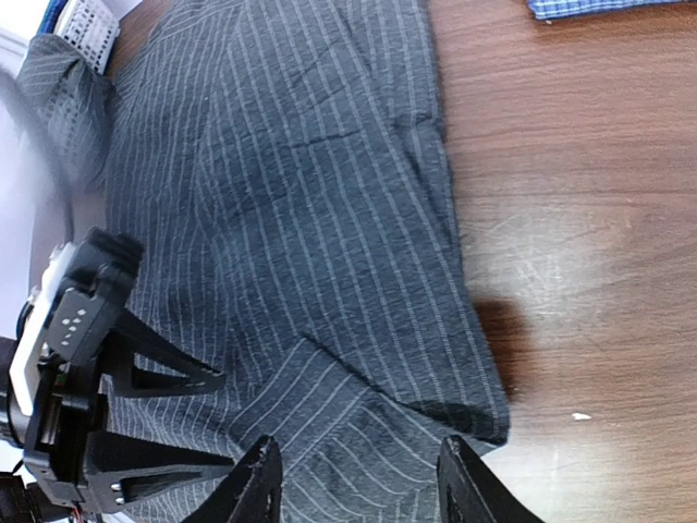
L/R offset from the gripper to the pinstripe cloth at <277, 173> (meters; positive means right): -0.049
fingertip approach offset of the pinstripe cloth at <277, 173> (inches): 6.3
